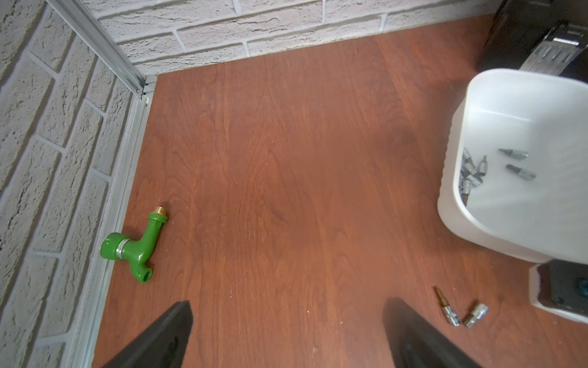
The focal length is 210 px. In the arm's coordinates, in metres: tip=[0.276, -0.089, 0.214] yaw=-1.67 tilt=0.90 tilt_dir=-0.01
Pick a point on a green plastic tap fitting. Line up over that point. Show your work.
Green plastic tap fitting: pixel (119, 248)
Spot straight below the gripper: (307, 293)
Offset right in the image ≈ -0.279 m
Offset up in the image ≈ 0.059 m
Image right, in the arm's axes = (cos(yaw), sin(yaw)) = (cos(-1.67), sin(-1.67)) = (-0.099, -0.995)
Image up, in the arm's axes = (-sin(yaw), cos(yaw)) = (0.995, -0.099)
Move = offset right × image right + offset up × image up = -0.279 × (-0.099, -0.995) + 0.059 × (0.995, -0.099) = (0.086, 0.272) m
Goal = tip + move = (0.276, -0.089) + (0.086, 0.272) = (0.362, 0.183) m
Length of the move = √(0.086² + 0.272²) = 0.285 m
Lined up already (within 0.02 m)? 0.285 ≥ 0.02, so no
